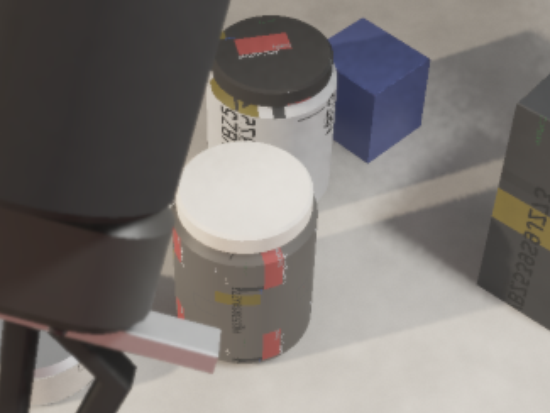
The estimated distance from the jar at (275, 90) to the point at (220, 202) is 101 mm.
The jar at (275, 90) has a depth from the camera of 737 mm.
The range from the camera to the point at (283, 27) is 779 mm.
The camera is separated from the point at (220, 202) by 671 mm.
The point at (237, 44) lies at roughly 766 mm from the camera.
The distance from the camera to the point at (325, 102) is 761 mm.
